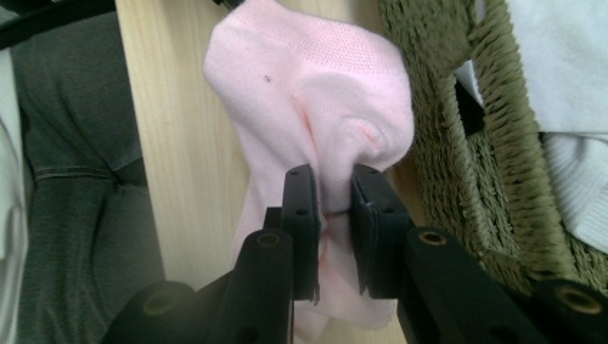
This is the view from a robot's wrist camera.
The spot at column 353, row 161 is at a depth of 10.9 centimetres.
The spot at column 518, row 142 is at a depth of 10.1 centimetres.
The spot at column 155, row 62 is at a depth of 23.6 centimetres.
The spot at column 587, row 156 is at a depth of 18.0 centimetres.
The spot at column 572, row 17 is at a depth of 16.7 centimetres.
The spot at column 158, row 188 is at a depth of 23.3 centimetres.
